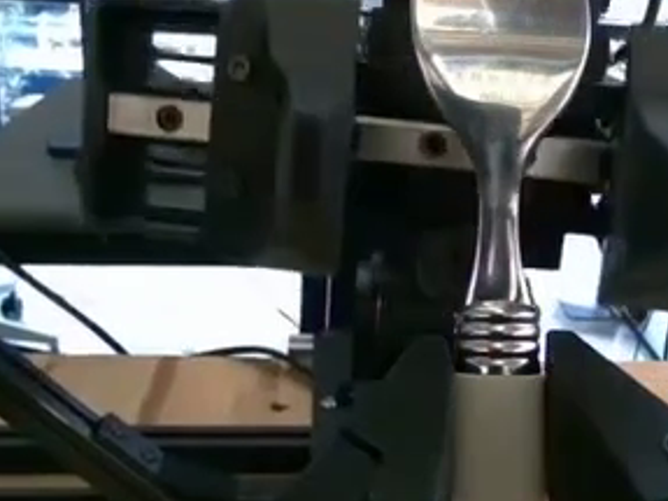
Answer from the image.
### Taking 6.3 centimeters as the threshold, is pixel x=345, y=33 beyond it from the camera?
Yes

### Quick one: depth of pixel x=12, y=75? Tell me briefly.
Looks like 313.3 centimeters.

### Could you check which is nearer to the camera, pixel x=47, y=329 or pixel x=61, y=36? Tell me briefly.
Pixel x=47, y=329 is nearer.

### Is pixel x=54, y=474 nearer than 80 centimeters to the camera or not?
Yes

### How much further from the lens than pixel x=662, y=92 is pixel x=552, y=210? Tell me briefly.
by 3.4 centimeters

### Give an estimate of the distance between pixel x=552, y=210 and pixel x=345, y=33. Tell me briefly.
Just about 6.6 centimeters.

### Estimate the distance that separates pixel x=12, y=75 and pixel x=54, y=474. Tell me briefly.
Straight line: 304.0 centimeters.

